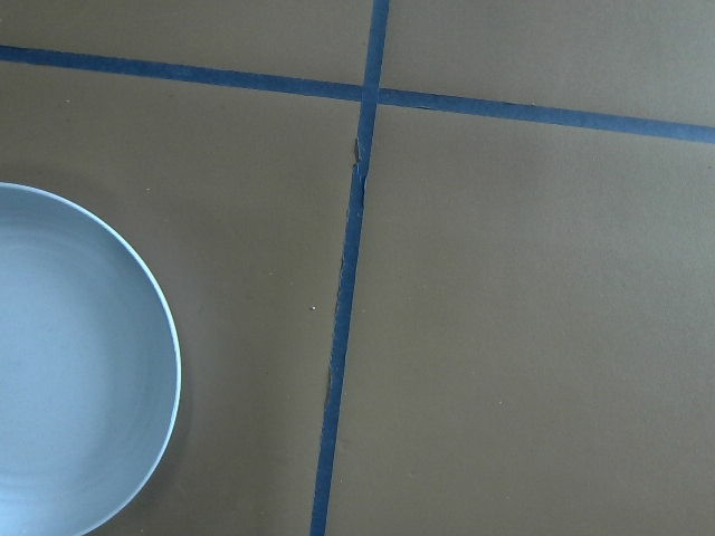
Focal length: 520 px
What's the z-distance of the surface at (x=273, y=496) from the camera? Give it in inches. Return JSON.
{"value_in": 13}
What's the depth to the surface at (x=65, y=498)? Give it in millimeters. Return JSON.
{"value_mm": 321}
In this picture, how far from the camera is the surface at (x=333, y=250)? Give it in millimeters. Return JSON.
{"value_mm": 330}
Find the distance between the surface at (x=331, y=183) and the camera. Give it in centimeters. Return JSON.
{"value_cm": 33}
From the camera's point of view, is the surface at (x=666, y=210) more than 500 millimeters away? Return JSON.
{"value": false}
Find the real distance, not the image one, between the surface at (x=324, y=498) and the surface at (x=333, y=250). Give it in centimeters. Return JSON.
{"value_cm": 16}
